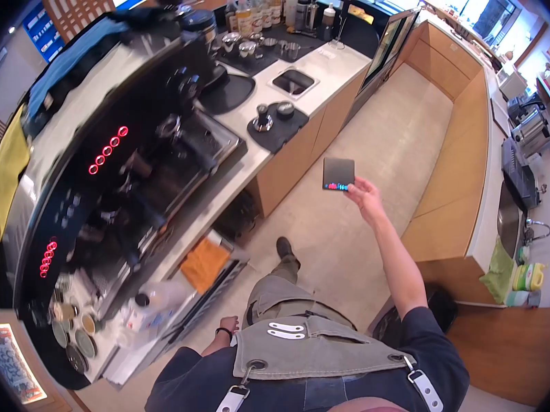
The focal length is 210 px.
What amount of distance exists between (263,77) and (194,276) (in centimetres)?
79.8

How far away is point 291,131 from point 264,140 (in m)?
0.102

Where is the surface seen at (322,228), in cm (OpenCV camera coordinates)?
(33.6, 16.3, 147.3)

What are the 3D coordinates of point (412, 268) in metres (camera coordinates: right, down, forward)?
(0.326, 0.150, 0.410)

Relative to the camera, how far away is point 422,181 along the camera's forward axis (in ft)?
5.307

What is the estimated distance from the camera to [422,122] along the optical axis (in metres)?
1.867

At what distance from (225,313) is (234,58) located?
4.630ft

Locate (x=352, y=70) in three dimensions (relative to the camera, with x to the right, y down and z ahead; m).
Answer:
(0.357, -0.635, 0.788)

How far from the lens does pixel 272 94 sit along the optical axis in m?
0.736

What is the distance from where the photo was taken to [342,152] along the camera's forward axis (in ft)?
5.469

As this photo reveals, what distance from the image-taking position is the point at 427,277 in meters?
0.813

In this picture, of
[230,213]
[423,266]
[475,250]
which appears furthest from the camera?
[230,213]

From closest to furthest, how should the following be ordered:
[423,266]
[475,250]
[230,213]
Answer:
1. [475,250]
2. [423,266]
3. [230,213]

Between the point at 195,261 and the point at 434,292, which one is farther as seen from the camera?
the point at 434,292

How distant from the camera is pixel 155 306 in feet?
1.457

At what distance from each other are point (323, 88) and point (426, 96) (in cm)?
233.9

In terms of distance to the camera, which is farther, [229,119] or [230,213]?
[230,213]

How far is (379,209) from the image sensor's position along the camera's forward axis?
1.691ft

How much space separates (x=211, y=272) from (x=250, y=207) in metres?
0.605

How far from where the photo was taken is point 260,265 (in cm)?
137.3

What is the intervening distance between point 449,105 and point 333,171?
9.207ft

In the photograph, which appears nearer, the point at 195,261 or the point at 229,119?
the point at 195,261

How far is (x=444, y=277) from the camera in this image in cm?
73.8
